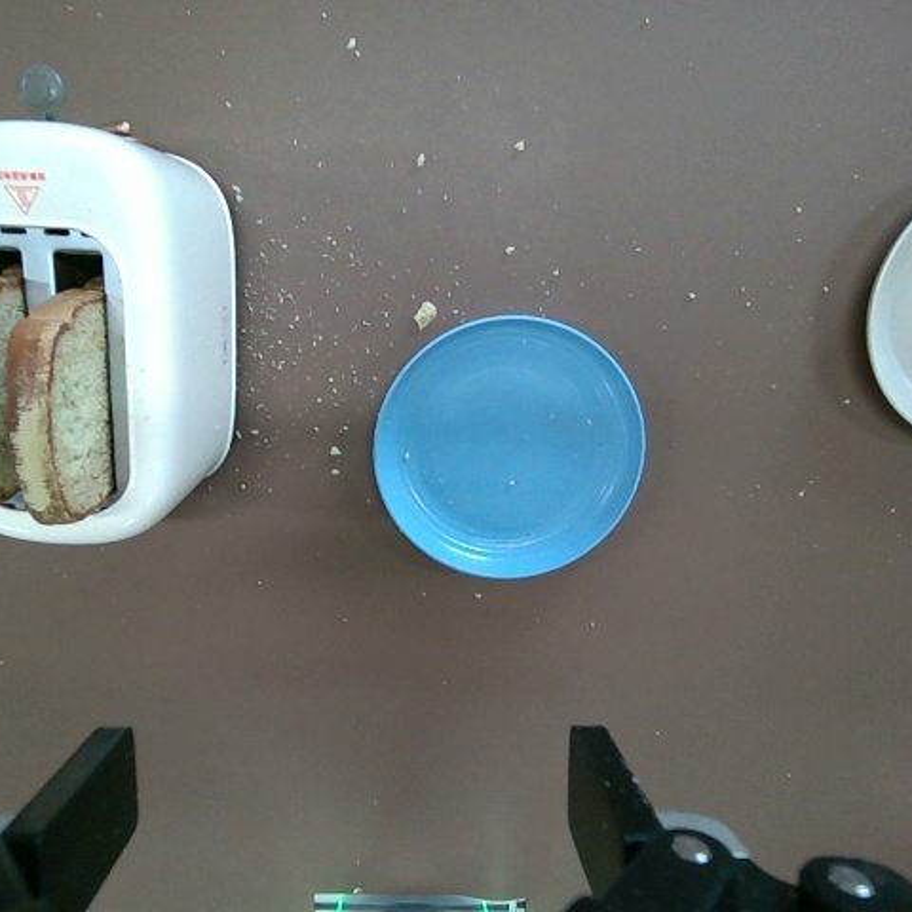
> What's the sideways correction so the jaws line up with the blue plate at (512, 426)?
It comes to 9.2 centimetres to the right.
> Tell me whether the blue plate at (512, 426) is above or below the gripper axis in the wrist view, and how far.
5.6 centimetres up in the tool frame.
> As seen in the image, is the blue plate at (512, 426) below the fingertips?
No.
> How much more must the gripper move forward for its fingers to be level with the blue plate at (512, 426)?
It's 39.0 centimetres.
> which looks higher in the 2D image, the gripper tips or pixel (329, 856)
In the 2D image, the gripper tips appear higher than pixel (329, 856).
